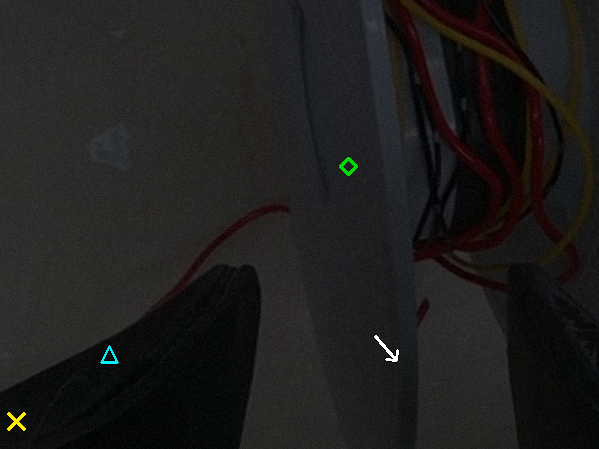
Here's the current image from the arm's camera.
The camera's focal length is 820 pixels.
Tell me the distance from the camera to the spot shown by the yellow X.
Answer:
0.082 metres.
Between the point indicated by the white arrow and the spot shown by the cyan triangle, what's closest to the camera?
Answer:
The spot shown by the cyan triangle.
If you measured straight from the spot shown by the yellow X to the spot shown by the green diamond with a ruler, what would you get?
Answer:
0.079 metres.
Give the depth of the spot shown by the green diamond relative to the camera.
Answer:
0.147 metres.
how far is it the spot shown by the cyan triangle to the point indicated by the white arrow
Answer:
0.054 metres.
